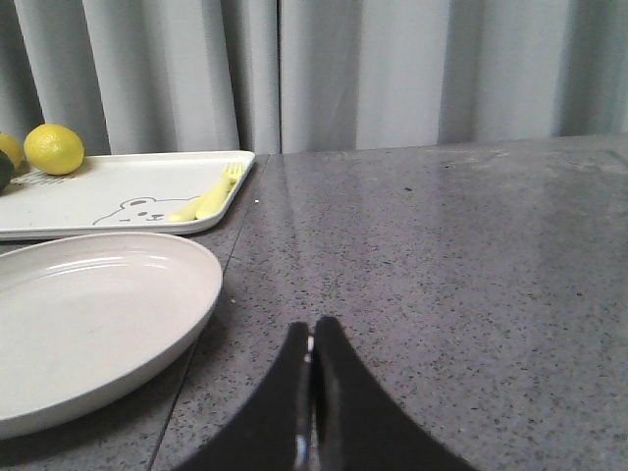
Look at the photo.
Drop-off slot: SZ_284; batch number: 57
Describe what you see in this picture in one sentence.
A white, rounded dish and a white board or tray with a yellow-handled item on it sit on the left of a dark speckled counter, with a yellow round object behind them, a pale curtain at the back, and a dark gripper tip at the bottom.

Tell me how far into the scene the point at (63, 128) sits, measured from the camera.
approximately 25.0 in

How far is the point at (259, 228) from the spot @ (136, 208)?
approximately 5.8 in

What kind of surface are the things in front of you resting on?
They are resting on a dark, speckled countertop.

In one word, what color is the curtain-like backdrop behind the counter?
Gray

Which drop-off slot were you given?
The drop-off slot is SZ_284.

